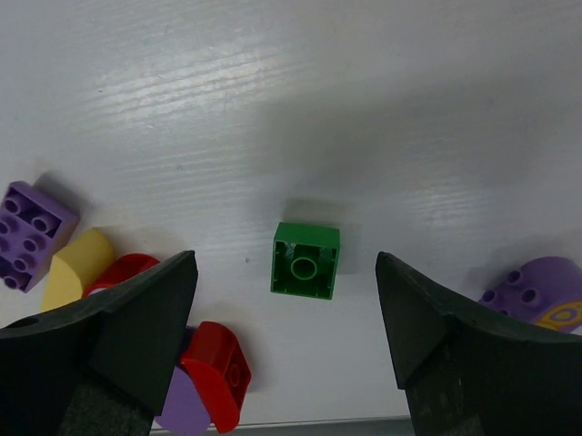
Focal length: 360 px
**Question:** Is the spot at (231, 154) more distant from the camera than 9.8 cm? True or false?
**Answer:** true

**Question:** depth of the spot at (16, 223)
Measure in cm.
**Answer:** 18.6 cm

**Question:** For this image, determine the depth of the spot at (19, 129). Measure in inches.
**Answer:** 7.2 in

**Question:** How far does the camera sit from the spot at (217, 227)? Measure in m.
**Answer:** 0.196 m

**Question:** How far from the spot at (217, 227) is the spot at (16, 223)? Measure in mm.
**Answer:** 105 mm

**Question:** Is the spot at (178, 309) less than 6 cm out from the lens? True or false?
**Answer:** false

